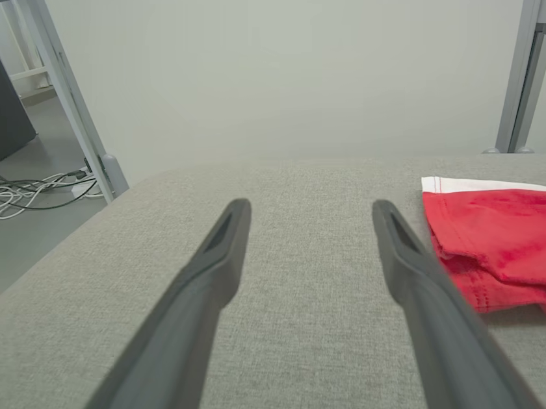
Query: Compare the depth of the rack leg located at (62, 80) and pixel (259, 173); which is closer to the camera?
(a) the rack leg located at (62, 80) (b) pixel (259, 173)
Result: b
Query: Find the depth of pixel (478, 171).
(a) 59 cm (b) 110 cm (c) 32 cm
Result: c
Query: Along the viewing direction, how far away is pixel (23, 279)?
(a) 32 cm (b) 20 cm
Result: a
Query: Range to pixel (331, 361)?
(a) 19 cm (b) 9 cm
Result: a
